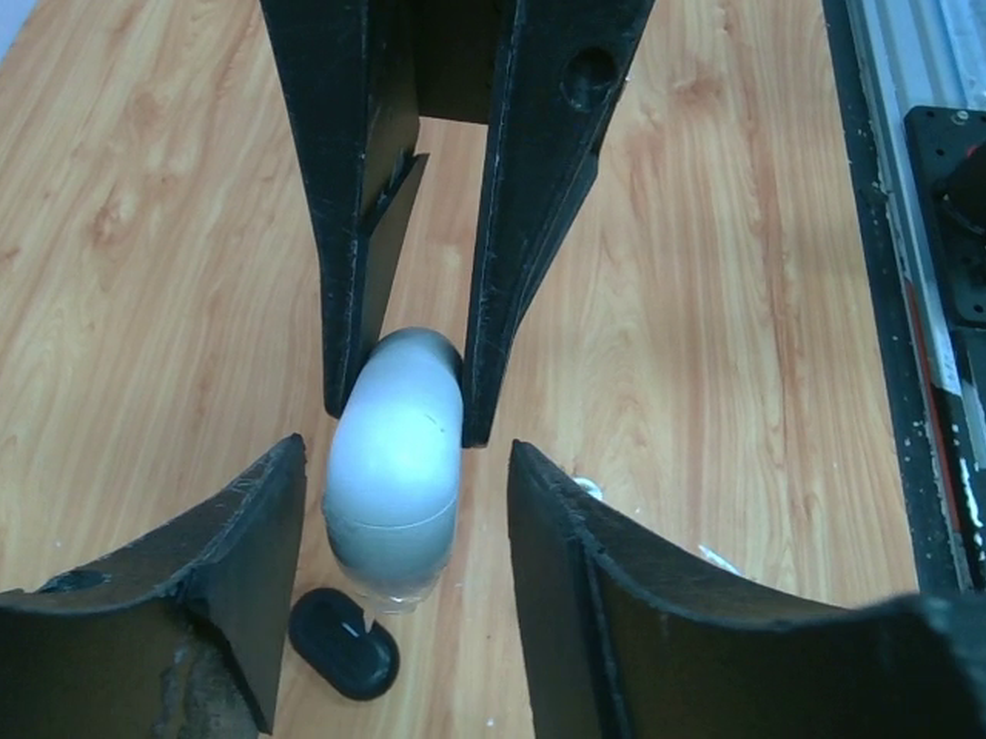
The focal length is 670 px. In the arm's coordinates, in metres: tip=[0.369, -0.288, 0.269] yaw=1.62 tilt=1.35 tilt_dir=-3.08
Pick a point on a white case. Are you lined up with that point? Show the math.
White case: pixel (395, 464)
Going straight down, the gripper lands at: (406, 453)
Error right in the image ~ 0.000 m
Error up in the image ~ -0.015 m
Image right, in the arm's axes = (cos(yaw), sin(yaw)) = (cos(1.62), sin(1.62)) = (-0.049, 0.999)
Image up, in the arm's axes = (-sin(yaw), cos(yaw)) = (-0.999, -0.049)
Move = error right * image right + error up * image up = 0.000 * (-0.049, 0.999) + (-0.015) * (-0.999, -0.049) = (0.015, 0.001) m
New position = tip + move = (0.369, -0.288) + (0.015, 0.001) = (0.384, -0.287) m
Length of the move = sqrt(0.015**2 + 0.001**2) = 0.015 m
Lined up (within 0.02 m)? 0.015 < 0.02, so yes
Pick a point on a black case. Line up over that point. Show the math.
Black case: pixel (342, 652)
Going straight down, the gripper lands at: (406, 453)
Error right in the image ~ -0.047 m
Error up in the image ~ -0.026 m
Image right, in the arm's axes = (cos(yaw), sin(yaw)) = (cos(1.62), sin(1.62)) = (-0.049, 0.999)
Image up, in the arm's axes = (-sin(yaw), cos(yaw)) = (-0.999, -0.049)
Move = error right * image right + error up * image up = -0.047 * (-0.049, 0.999) + (-0.026) * (-0.999, -0.049) = (0.028, -0.046) m
New position = tip + move = (0.369, -0.288) + (0.028, -0.046) = (0.397, -0.334) m
Length of the move = sqrt(0.028**2 + (-0.046)**2) = 0.054 m
Lined up before moving (within 0.02 m)? 0.054 >= 0.02, so no
